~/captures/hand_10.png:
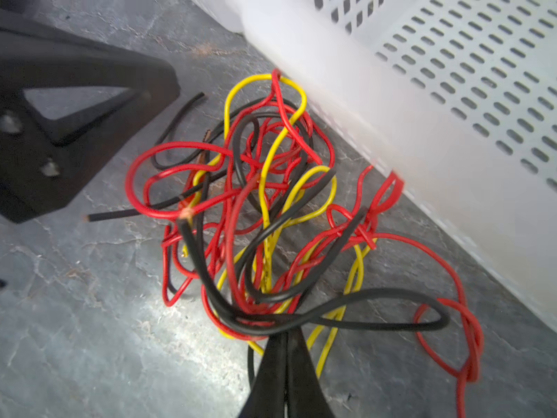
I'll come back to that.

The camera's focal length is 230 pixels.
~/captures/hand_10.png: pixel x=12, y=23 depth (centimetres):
8.3
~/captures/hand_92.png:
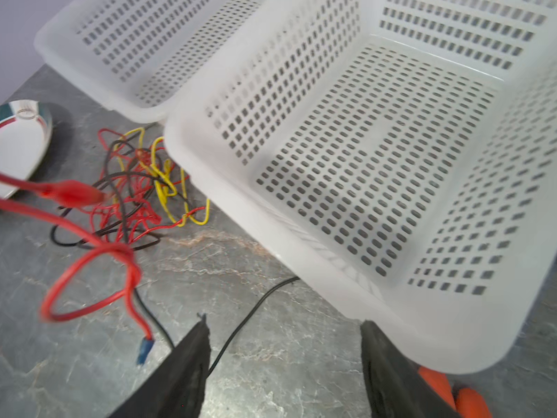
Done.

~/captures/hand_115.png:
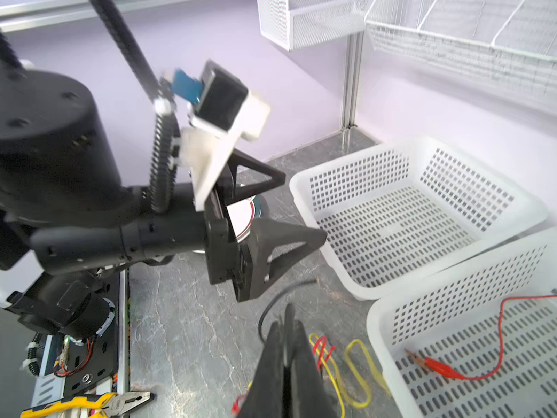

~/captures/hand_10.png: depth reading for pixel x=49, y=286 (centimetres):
17.2
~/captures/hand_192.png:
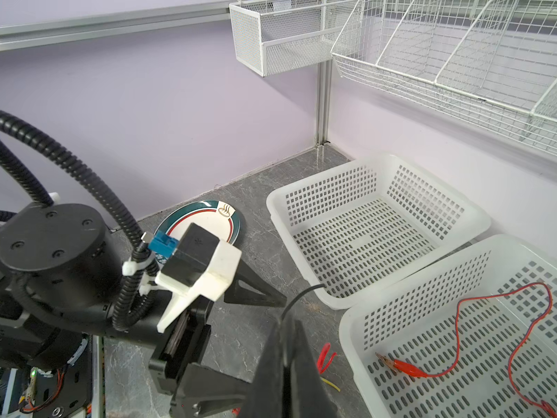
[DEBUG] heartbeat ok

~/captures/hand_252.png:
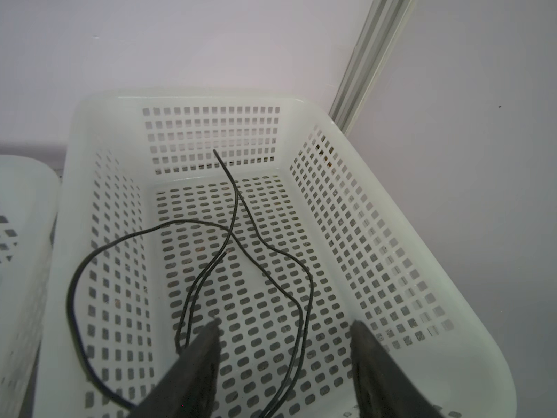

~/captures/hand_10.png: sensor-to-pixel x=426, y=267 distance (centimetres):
13.6
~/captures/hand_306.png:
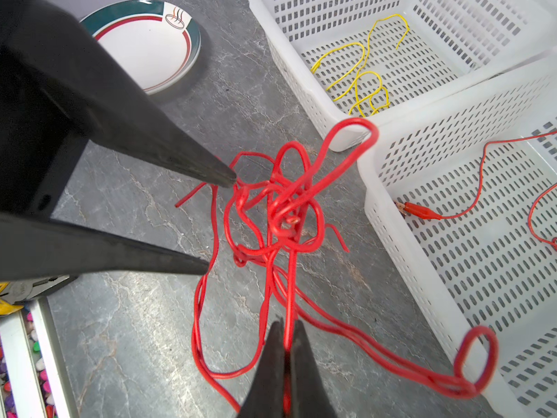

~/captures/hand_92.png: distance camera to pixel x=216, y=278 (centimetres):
25.6
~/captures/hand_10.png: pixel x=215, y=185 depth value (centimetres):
16.4
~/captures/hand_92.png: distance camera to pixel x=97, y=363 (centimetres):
24.9
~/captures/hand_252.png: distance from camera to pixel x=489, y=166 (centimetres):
25.2
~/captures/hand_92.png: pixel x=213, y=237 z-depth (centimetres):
27.3
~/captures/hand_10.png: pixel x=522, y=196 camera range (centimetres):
4.1
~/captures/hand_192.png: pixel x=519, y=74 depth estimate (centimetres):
35.9
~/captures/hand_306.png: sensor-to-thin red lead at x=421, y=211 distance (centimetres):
27.9
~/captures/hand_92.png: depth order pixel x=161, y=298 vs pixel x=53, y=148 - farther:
pixel x=53, y=148
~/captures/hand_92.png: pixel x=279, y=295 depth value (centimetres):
23.8
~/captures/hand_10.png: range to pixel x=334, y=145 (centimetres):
16.0
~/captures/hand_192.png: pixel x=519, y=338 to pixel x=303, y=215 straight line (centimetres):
40.5
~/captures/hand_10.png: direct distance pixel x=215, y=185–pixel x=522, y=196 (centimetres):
15.1
